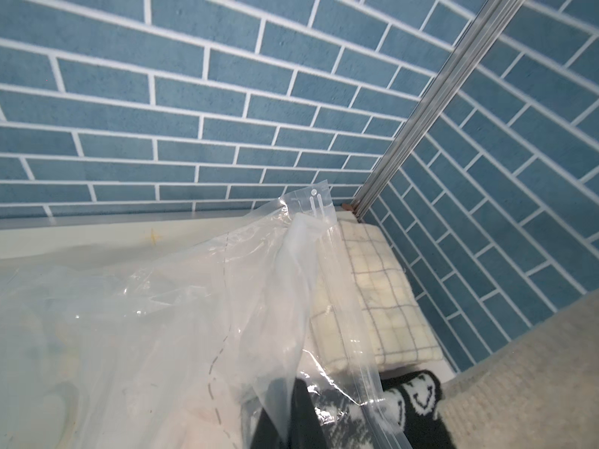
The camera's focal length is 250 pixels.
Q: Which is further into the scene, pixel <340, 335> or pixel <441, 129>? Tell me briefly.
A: Pixel <441, 129>, it's more distant.
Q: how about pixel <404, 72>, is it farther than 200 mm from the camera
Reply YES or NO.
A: YES
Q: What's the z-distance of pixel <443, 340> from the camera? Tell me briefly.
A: It's 522 mm away.
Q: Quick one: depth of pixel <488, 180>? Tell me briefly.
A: 441 mm or so.
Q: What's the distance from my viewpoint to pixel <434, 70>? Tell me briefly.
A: That's 466 mm.
